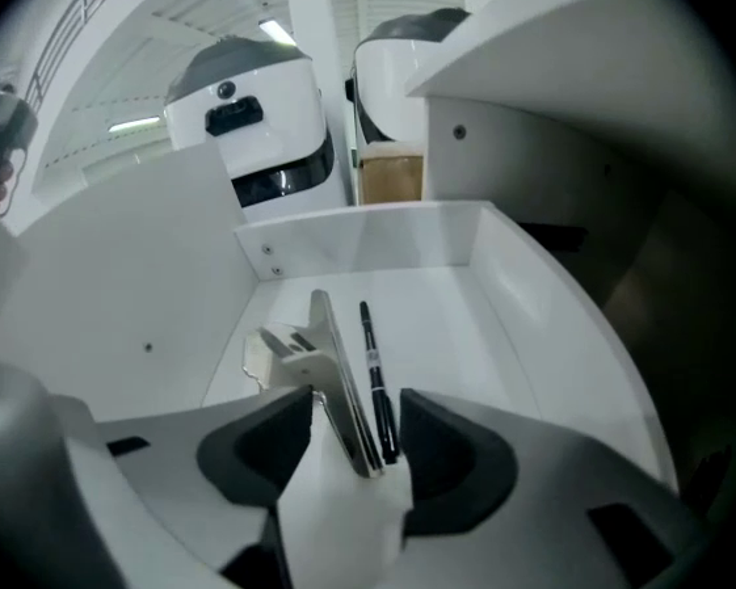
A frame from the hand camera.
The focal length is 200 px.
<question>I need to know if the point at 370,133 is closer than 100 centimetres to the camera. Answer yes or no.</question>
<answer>Yes</answer>
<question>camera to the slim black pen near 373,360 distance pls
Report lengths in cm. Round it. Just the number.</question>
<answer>16</answer>
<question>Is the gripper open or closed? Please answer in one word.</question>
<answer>Open</answer>
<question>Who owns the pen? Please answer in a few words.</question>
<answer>The photo cannot tell.</answer>
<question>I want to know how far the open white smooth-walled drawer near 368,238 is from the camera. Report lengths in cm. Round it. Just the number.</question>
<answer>22</answer>
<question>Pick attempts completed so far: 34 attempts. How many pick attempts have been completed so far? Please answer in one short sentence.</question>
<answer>So far, 34 attempts have been completed.</answer>
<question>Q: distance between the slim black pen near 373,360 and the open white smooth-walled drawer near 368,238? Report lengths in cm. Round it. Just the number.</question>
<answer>13</answer>
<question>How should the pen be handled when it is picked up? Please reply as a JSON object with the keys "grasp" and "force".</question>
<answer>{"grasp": "across the middle of the barrel", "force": "gentle"}</answer>
